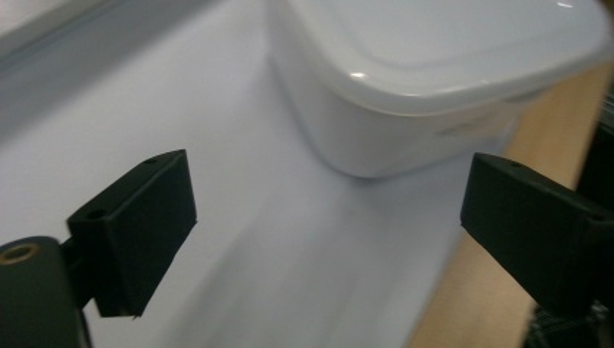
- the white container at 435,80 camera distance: 9.2 cm
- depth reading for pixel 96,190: 13.8 cm
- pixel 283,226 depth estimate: 13.6 cm
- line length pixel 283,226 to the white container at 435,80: 8.2 cm
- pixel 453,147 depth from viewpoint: 15.6 cm
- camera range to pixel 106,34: 18.4 cm
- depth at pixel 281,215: 13.8 cm
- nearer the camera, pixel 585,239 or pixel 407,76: pixel 585,239
